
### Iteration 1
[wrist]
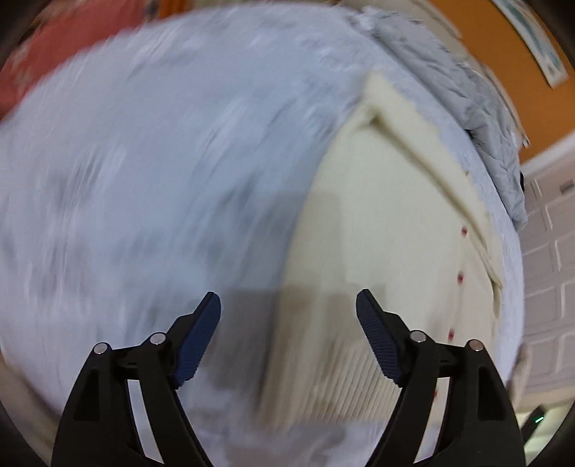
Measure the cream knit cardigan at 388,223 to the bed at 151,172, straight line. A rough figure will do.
207 mm
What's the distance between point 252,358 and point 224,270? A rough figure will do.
60 mm
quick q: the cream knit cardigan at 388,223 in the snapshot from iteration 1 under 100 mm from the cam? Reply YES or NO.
NO

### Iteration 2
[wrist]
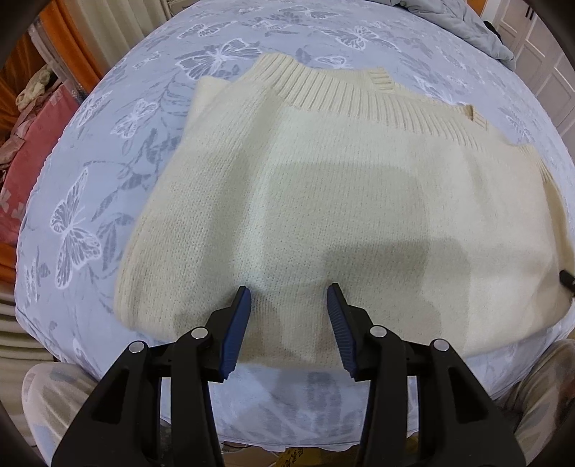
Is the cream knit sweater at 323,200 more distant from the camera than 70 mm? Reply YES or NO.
YES

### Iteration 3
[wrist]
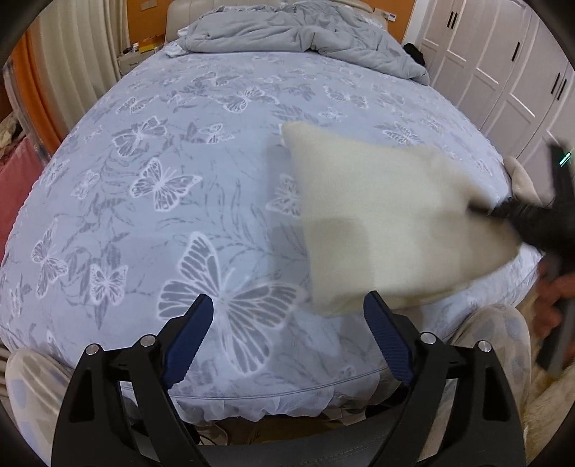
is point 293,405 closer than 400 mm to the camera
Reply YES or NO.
YES
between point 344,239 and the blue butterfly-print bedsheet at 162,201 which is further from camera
the blue butterfly-print bedsheet at 162,201
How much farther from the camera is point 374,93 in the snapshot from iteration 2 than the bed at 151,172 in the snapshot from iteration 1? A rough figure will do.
43 mm
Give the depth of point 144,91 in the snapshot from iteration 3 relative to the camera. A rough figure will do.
466 mm
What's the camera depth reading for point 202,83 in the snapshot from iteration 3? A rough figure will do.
494 mm
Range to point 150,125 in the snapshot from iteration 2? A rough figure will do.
190 mm
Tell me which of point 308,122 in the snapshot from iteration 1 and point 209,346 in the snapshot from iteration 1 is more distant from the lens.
point 308,122 in the snapshot from iteration 1
